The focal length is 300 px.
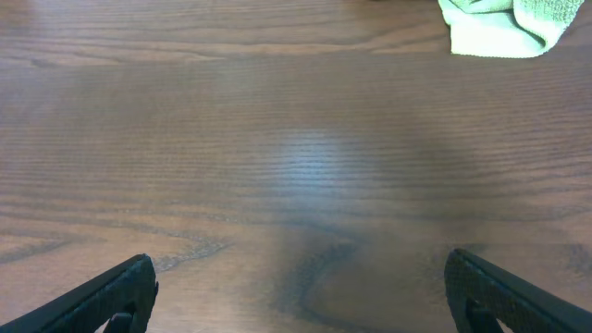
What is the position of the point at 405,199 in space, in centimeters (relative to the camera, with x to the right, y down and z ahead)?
(7.6, 2.3, 20.2)

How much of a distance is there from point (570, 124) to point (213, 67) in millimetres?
296

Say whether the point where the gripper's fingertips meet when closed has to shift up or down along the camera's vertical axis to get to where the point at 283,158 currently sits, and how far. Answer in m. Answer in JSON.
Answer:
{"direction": "up", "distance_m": 0.040}

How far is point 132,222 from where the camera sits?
20.7 centimetres

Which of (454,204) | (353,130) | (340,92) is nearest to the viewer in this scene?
(454,204)

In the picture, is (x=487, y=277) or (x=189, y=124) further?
(x=189, y=124)

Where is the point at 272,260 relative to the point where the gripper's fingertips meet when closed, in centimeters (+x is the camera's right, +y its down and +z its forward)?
(-1.3, 2.5, 9.3)

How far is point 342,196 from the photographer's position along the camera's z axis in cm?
20.6

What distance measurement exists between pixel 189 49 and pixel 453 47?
252 millimetres

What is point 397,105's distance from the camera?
0.799 feet

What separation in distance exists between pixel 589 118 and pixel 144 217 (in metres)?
0.335

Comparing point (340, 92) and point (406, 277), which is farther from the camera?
point (340, 92)

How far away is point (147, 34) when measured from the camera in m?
0.317

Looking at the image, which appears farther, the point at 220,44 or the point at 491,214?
the point at 220,44

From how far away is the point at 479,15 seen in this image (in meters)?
0.281

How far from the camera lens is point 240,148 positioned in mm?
233

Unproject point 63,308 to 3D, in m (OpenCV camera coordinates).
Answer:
(-0.048, 0.030, 0.062)

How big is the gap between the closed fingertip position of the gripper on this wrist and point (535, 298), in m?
0.061

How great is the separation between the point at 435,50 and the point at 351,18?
90mm

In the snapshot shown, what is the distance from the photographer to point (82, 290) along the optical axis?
0.068m

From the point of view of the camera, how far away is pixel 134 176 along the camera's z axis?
227 millimetres

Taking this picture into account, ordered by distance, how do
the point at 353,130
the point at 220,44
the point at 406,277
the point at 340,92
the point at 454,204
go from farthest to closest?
the point at 220,44 > the point at 340,92 > the point at 353,130 > the point at 454,204 > the point at 406,277

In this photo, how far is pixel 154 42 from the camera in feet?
1.016

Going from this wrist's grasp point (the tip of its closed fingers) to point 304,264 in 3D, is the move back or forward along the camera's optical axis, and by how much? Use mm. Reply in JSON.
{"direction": "forward", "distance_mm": 90}

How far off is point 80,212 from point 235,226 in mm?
116

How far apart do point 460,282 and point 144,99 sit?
273mm

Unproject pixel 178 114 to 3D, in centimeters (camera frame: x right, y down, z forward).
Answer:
(-9.8, -4.3, 25.6)
